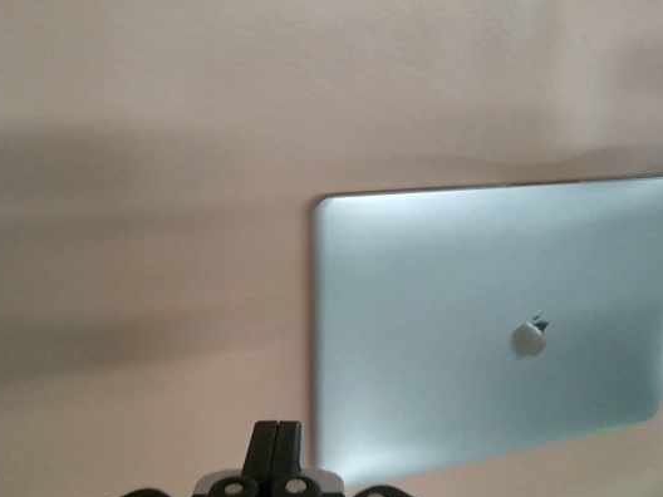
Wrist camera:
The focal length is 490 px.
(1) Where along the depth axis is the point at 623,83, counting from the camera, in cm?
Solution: 31.9 centimeters
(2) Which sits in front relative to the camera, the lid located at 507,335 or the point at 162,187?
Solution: the point at 162,187
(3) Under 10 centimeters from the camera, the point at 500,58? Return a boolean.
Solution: false
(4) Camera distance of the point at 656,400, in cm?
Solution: 43.0 centimeters
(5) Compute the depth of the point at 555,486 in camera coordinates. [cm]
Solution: 43.2 centimeters
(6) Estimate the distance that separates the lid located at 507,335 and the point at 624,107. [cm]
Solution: 16.8 centimeters
